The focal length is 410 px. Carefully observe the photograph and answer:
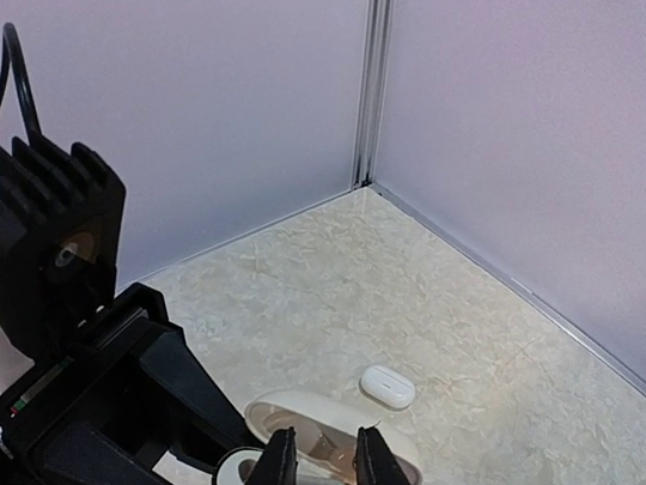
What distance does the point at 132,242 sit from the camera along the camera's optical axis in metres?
0.576

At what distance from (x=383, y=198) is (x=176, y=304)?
0.426 metres

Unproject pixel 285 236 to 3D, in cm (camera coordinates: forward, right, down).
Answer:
(66.9, -6.2, -1.0)

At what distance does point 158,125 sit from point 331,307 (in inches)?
13.64

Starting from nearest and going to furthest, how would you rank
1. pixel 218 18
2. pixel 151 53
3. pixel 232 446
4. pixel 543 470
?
pixel 232 446, pixel 543 470, pixel 151 53, pixel 218 18

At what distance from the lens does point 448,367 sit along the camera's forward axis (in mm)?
489

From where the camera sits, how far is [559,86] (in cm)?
44.7

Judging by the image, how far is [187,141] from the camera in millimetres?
554

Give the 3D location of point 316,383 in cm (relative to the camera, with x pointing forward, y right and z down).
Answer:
(46.6, -0.8, 16.8)

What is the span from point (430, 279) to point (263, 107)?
0.370 meters

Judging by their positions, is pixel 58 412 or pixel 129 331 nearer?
pixel 58 412

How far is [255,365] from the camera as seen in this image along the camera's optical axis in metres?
0.481

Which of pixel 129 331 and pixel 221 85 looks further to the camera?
pixel 221 85

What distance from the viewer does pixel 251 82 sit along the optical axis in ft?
1.862

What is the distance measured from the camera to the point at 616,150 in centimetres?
41.5

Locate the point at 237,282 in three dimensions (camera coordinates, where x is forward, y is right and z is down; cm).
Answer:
(58.6, -12.5, 5.8)

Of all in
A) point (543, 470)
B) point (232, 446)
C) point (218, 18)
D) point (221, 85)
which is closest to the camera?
point (232, 446)

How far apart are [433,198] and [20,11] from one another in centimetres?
69.0

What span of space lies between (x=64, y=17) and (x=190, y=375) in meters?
0.446

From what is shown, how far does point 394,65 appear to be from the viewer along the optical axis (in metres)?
0.664

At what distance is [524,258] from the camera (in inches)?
23.67

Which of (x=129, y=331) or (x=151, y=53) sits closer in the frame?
(x=129, y=331)

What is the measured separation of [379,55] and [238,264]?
0.432m
